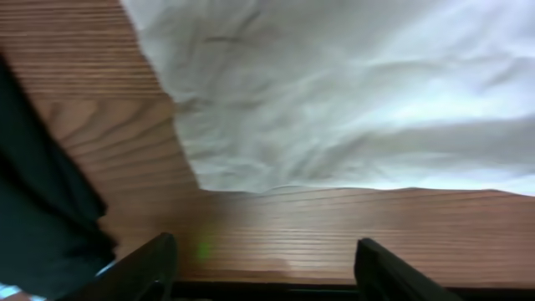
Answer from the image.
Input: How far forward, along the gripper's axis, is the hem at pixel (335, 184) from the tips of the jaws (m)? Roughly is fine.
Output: 0.10 m along the approach axis.
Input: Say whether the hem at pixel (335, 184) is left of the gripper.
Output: no
